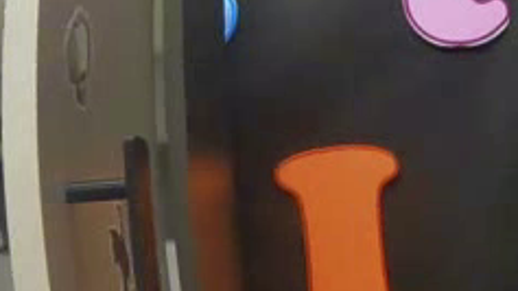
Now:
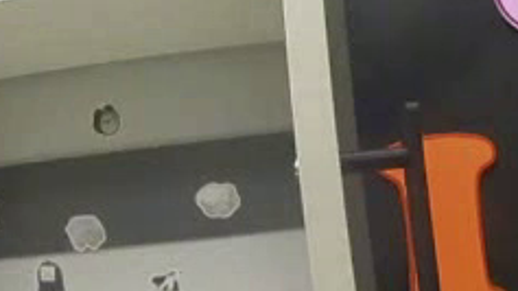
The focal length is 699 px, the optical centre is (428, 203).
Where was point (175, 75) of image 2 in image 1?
hidden
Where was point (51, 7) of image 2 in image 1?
out of view
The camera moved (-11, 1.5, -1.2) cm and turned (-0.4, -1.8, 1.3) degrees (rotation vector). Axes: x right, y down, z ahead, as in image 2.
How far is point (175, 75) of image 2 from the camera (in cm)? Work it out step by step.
Match in image 1: hidden, so can't triangulate
Depth by eye ≈ 79.8 cm
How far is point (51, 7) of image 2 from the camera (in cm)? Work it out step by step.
Match in image 1: out of view, so can't triangulate
Depth by eye ≈ 52.8 cm
